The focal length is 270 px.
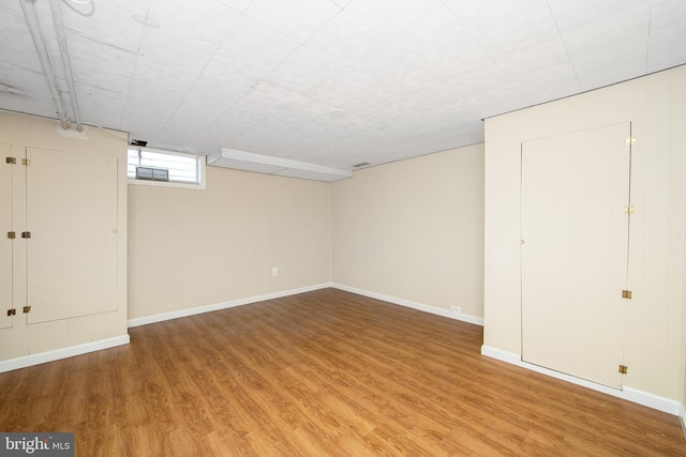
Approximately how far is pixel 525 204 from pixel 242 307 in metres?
4.57

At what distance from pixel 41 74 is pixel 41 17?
892 mm

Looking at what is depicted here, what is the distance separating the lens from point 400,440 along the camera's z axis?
1860 mm

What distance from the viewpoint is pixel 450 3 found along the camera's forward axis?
4.83 feet

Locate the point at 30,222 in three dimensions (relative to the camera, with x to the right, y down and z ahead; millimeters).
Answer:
(-3332, -69, 2920)

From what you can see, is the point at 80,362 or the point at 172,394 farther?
the point at 80,362

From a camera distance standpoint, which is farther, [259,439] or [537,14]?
[259,439]

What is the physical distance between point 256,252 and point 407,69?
4.25 meters

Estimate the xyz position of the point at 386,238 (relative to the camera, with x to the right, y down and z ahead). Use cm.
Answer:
(84, 19, 533)

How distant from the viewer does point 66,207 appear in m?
3.11

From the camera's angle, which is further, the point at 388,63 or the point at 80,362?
the point at 80,362

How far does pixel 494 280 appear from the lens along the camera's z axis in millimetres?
3035

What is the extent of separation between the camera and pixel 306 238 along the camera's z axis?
6121mm

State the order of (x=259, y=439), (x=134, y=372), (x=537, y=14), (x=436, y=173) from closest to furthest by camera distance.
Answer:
(x=537, y=14)
(x=259, y=439)
(x=134, y=372)
(x=436, y=173)

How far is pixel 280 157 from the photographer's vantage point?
4766 mm

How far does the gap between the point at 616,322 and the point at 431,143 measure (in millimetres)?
2855

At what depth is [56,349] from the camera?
3035 mm

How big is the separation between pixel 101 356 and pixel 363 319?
3294 mm

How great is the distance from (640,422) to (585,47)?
271 centimetres

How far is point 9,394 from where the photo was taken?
7.75 ft

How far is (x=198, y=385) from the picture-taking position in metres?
2.53

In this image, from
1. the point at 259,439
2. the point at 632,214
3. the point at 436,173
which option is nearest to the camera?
the point at 259,439

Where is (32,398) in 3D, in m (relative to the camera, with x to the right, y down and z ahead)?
(-2.62, 1.44, 2.31)
